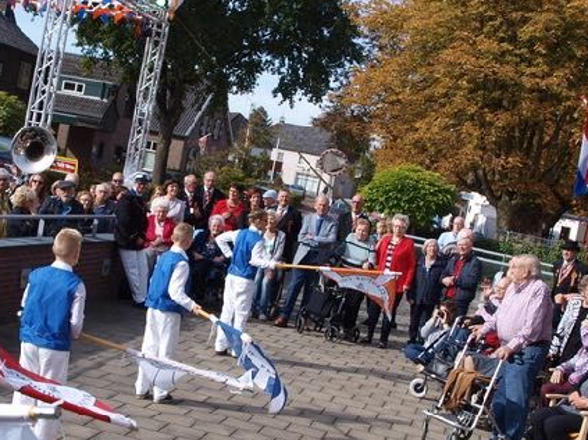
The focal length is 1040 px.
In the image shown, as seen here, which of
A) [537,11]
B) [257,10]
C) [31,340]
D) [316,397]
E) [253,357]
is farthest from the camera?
[257,10]

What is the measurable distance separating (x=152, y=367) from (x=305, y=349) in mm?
5671

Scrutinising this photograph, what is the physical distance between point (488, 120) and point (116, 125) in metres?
41.0

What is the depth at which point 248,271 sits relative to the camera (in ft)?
44.4

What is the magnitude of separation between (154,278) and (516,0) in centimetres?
2644

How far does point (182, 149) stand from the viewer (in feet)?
259

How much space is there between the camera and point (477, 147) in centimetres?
3568

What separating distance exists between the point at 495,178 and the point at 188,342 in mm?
24226

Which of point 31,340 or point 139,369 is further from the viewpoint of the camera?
point 139,369

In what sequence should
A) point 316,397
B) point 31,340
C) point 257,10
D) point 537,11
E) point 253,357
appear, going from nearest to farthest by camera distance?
point 31,340, point 253,357, point 316,397, point 537,11, point 257,10

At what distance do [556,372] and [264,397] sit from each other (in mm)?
3169

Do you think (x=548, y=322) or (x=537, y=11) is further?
(x=537, y=11)

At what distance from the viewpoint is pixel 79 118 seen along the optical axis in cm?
6535

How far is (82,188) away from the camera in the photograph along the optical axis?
85.1 feet

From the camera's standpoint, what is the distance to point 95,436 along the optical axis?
850 centimetres

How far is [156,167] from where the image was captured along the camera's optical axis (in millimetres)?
46784

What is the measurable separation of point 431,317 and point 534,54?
20.1m

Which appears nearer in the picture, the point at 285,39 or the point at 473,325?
the point at 473,325

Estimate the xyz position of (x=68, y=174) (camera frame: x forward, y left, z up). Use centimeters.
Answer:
(1934, 419, 85)

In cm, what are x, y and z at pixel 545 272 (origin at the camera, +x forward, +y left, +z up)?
(2628, -634, -134)

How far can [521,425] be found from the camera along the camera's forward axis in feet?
33.3

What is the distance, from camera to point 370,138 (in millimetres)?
43072

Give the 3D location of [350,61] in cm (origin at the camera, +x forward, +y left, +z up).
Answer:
(5117, -277, 770)
